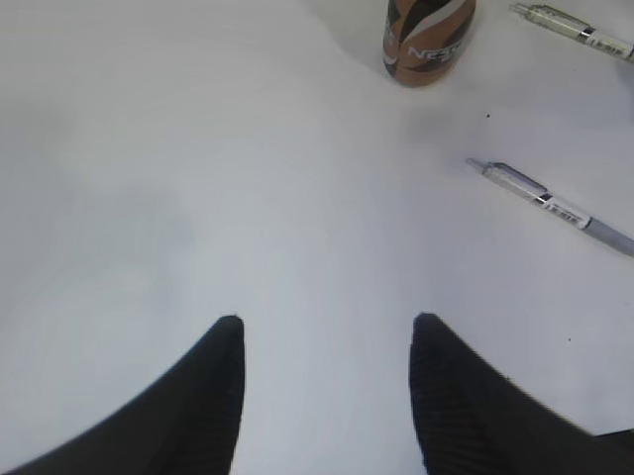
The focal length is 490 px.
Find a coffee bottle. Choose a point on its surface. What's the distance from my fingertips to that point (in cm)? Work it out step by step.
Where the fingertips would meet: at (327, 349), depth ≈ 12.0 cm
Coffee bottle: at (427, 40), depth ≈ 31.5 cm
Forward = object depth − fingertip depth = 31.5 − 12.0 = 19.5 cm
Right of the fingertips ≈ 6.8 cm
Down from the fingertips ≈ -14.9 cm
Straight-line distance = √(forward² + right² + down²) = √(19.5² + 6.8² + (-14.9)²) = 25.5 cm
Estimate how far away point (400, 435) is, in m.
0.358
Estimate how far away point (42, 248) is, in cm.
39.4
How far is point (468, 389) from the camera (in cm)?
8.5
